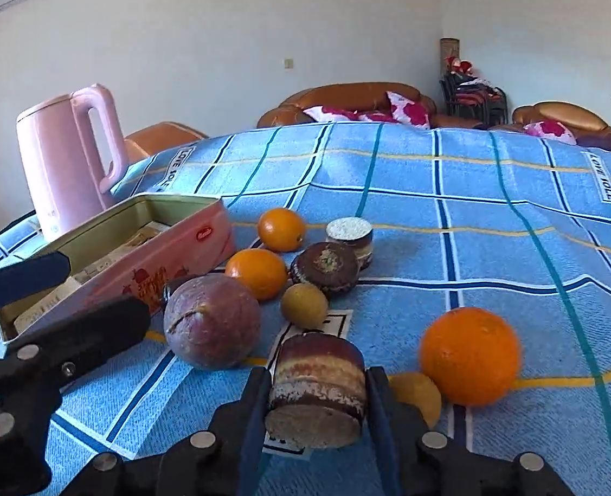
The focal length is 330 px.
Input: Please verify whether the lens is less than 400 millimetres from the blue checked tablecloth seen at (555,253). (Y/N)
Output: Y
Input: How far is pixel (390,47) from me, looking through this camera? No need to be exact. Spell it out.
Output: Three thousand one hundred thirty-five millimetres
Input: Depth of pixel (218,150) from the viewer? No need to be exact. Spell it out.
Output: Four hundred ninety-five millimetres
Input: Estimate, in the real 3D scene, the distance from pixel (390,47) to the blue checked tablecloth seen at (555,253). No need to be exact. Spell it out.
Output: Three thousand seven hundred sixty-nine millimetres
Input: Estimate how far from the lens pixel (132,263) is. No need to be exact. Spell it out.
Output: One hundred ninety-seven millimetres
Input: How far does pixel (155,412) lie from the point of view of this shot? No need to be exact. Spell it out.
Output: One hundred thirty-five millimetres
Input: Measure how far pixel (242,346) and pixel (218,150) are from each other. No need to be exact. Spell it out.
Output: Four hundred thirteen millimetres
